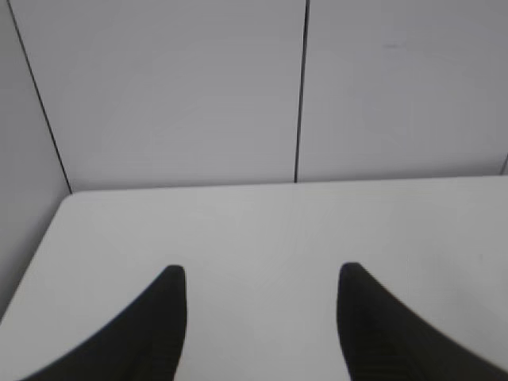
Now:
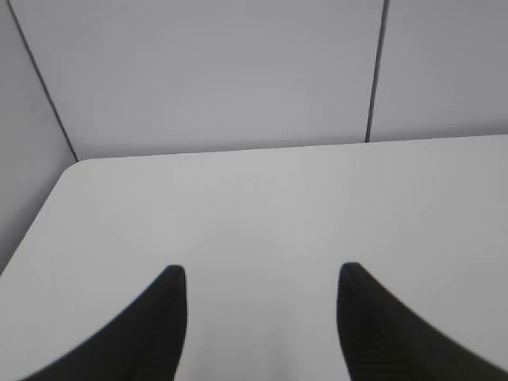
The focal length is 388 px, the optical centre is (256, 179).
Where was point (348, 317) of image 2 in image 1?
on the gripper
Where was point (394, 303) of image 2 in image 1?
on the gripper
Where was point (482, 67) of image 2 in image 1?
[447, 151]
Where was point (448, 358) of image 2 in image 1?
on the gripper
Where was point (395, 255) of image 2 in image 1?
hidden
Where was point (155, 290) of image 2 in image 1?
on the gripper
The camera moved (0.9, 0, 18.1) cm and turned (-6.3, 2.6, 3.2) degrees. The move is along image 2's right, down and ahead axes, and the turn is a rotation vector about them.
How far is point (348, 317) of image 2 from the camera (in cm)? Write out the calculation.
Same point in image 1: it moves with the camera, so can't triangulate
Depth by eye ≈ 10.6 cm
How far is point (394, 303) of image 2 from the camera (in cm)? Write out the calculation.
Same point in image 1: it moves with the camera, so can't triangulate
Depth by eye ≈ 9.2 cm
